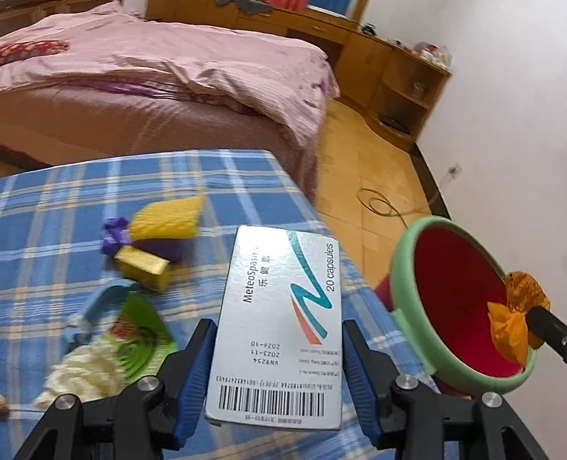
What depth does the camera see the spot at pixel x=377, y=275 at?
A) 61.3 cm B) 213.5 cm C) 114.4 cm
C

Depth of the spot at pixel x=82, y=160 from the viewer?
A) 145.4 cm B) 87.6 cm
B

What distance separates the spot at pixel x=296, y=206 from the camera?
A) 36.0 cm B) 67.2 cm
A

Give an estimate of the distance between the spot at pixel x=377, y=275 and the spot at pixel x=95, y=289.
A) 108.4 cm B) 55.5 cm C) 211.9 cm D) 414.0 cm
A

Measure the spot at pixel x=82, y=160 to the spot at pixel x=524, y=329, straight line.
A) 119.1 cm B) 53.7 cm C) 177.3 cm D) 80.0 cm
A

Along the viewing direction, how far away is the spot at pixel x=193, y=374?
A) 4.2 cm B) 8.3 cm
B

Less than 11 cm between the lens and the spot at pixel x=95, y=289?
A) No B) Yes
A

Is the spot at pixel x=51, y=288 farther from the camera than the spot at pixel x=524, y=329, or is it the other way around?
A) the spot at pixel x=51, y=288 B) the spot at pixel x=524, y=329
A

